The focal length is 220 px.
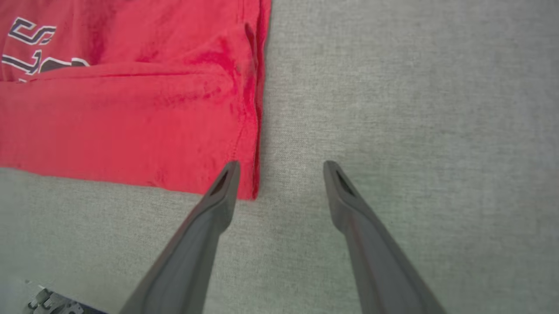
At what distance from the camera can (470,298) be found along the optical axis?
0.372 feet

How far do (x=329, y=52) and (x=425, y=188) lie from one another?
102 mm

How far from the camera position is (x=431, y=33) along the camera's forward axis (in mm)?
131

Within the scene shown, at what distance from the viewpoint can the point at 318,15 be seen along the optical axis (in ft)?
0.480

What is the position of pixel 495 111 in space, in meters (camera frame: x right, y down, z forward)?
(0.126, -0.025, 0.119)

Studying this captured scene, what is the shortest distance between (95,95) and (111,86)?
0.017 m

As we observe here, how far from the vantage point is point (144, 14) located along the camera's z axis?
0.581ft

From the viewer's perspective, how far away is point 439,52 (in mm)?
129

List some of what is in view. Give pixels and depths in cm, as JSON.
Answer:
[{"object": "red jersey", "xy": [109, 122], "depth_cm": 16.4}]

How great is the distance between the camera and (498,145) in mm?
117

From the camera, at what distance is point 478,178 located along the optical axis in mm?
117

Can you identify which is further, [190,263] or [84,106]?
[84,106]

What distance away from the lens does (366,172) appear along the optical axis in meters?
0.128

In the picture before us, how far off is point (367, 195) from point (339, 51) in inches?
3.69

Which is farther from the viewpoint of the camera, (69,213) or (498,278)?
(69,213)

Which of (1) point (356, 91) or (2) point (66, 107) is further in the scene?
(2) point (66, 107)

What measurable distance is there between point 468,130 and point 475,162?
0.019 metres

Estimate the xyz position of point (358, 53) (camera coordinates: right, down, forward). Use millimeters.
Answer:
(51, -65, 137)
